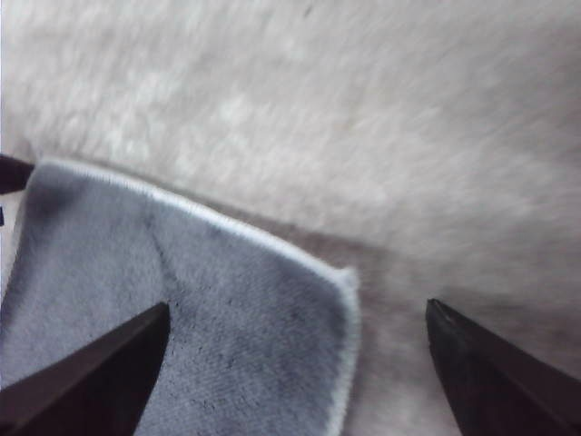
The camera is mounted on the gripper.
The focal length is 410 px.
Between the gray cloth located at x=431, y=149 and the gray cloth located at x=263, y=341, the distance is 3.8in.
